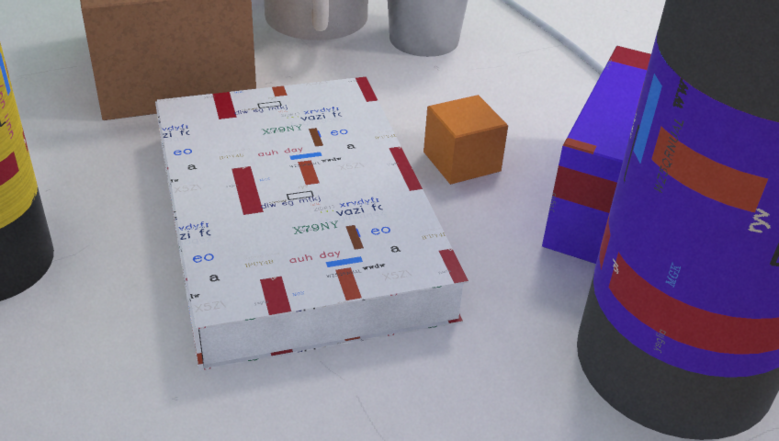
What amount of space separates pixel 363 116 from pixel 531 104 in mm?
124

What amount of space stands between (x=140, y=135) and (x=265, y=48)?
0.122 meters

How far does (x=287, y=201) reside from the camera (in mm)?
440

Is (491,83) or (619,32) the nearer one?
(491,83)

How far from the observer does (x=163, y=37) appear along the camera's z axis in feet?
1.670

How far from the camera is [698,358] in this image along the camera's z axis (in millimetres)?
346

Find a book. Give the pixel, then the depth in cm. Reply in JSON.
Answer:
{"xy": [300, 222], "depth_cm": 42.8}

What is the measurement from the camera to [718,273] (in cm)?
31.9

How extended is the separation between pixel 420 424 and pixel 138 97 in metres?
0.270

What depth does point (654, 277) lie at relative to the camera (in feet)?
1.106

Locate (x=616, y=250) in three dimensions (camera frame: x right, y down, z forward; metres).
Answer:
(0.089, 0.012, 0.354)

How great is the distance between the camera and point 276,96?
1.675ft

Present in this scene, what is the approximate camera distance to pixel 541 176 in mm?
509

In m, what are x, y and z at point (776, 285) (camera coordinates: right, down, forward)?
(0.136, 0.023, 0.318)

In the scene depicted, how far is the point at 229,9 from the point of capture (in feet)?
1.676

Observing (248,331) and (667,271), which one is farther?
(248,331)

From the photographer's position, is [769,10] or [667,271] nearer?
[769,10]

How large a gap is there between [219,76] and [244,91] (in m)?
0.032
